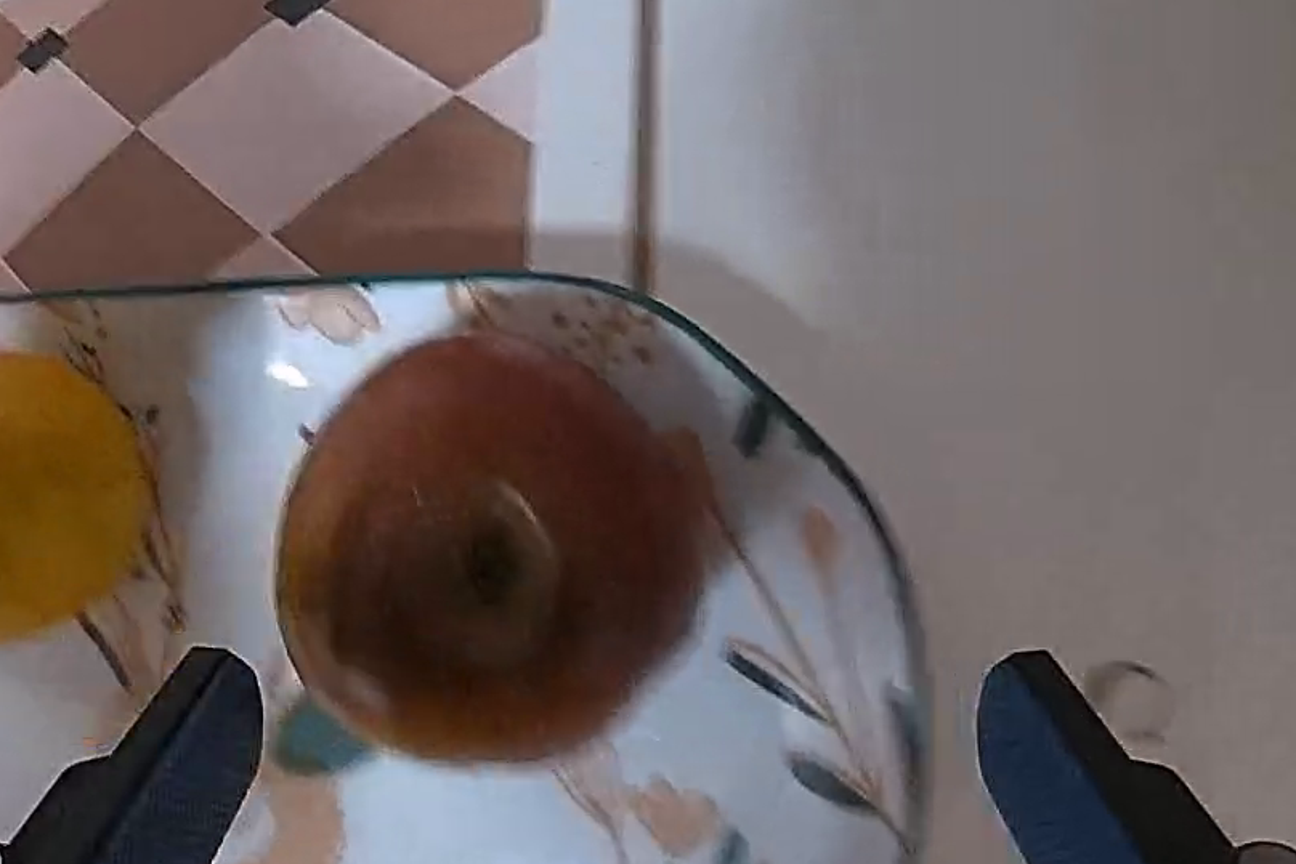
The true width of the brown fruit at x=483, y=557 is 5 centimeters.
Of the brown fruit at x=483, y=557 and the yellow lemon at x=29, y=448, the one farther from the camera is the yellow lemon.
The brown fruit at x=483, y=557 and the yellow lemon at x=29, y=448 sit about 9 centimeters from each other.
